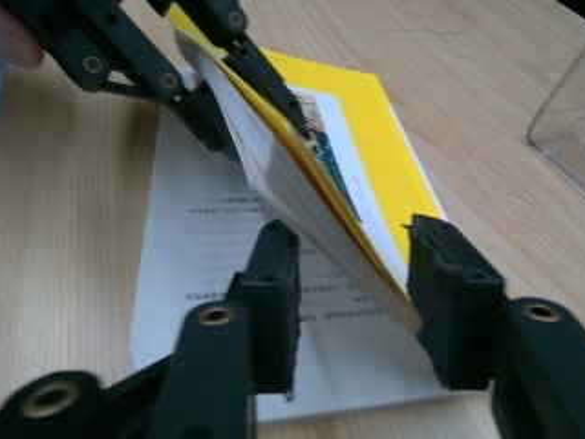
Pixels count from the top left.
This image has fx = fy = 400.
Please identify which of the spot at column 161, row 161 and the spot at column 273, row 30 is nearest the camera. The spot at column 161, row 161.
how far away is the spot at column 463, row 35 from the camera in this shot
Round it. About 38 centimetres.
The spot at column 264, row 335 further away than the spot at column 172, row 150? No.
Measure how far the spot at column 463, row 35 and the spot at column 172, row 150 are from each other. Round it. About 32 centimetres.
